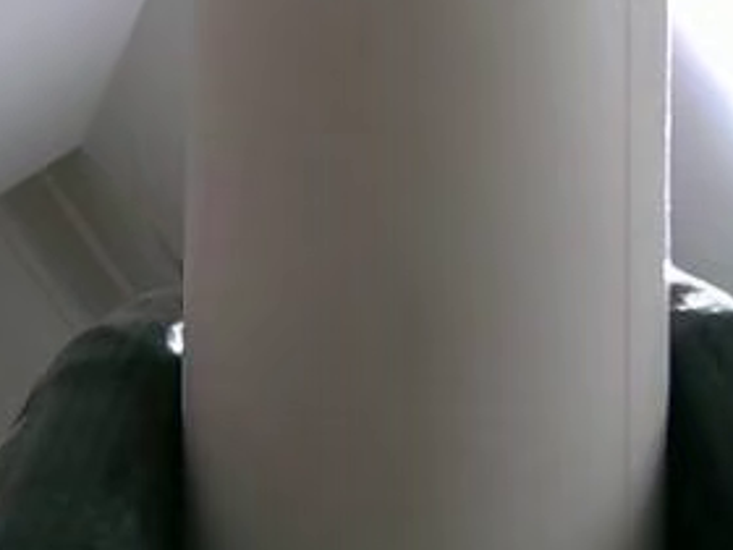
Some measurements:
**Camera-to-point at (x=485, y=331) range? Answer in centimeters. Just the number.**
6.2

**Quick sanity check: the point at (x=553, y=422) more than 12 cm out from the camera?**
nope

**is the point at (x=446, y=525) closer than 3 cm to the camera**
nope

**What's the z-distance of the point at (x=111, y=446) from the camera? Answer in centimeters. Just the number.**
6.4

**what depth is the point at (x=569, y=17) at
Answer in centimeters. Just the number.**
6.3

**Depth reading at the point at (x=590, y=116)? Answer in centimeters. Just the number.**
6.4

